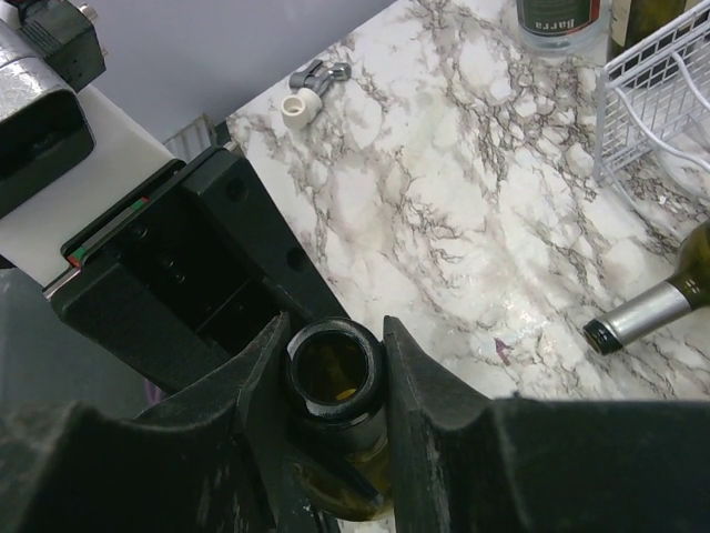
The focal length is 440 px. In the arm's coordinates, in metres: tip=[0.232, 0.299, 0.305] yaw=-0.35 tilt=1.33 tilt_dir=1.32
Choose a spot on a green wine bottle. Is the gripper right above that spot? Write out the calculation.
Green wine bottle: pixel (677, 297)
Going straight down, the gripper lands at: (478, 416)
Offset right in the image ≈ 0.160 m
Offset up in the image ≈ 0.067 m
Image right, in the arm's axes = (cos(yaw), sin(yaw)) = (cos(-0.35), sin(-0.35)) = (0.939, -0.343)
Image up, in the arm's axes = (-sin(yaw), cos(yaw)) = (0.343, 0.939)
Move = offset right × image right + offset up × image up = 0.160 × (0.939, -0.343) + 0.067 × (0.343, 0.939) = (0.173, 0.008) m
Goal = tip + move = (0.232, 0.299) + (0.173, 0.008) = (0.405, 0.307) m
Length of the move = √(0.173² + 0.008²) = 0.173 m
Lined up (within 0.02 m)? 0.173 ≥ 0.02, so no
